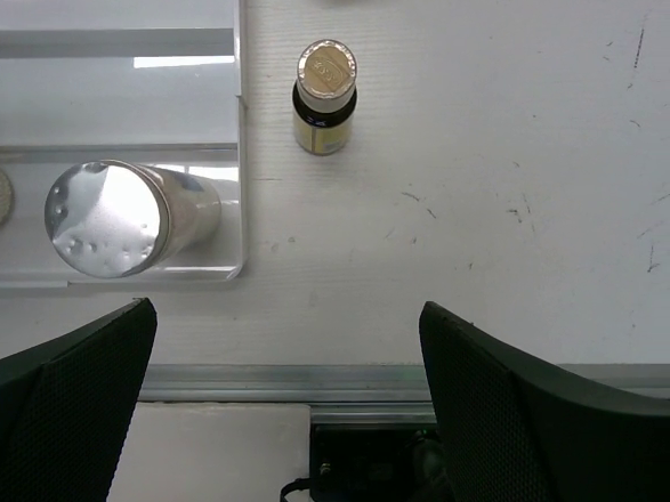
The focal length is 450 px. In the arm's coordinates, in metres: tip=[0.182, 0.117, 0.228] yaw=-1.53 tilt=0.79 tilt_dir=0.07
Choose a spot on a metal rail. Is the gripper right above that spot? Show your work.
Metal rail: at (339, 382)
Where the gripper would land: (306, 255)
Gap right in the picture ≈ 0.030 m
Gap up in the picture ≈ -0.110 m
Picture right, in the arm's axes = (cos(yaw), sin(yaw)) = (cos(-1.53), sin(-1.53)) = (0.041, -0.999)
Picture up, in the arm's axes = (-sin(yaw), cos(yaw)) = (0.999, 0.041)
Move = gap right * picture right + gap up * picture up = 0.030 * (0.041, -0.999) + (-0.110) * (0.999, 0.041) = (-0.109, -0.034) m
Goal = tip + move = (0.182, 0.117) + (-0.109, -0.034) = (0.073, 0.083) m
Length of the move = sqrt((-0.109)^2 + (-0.034)^2) = 0.114 m
Lined up (within 0.02 m)? 0.114 >= 0.02, so no
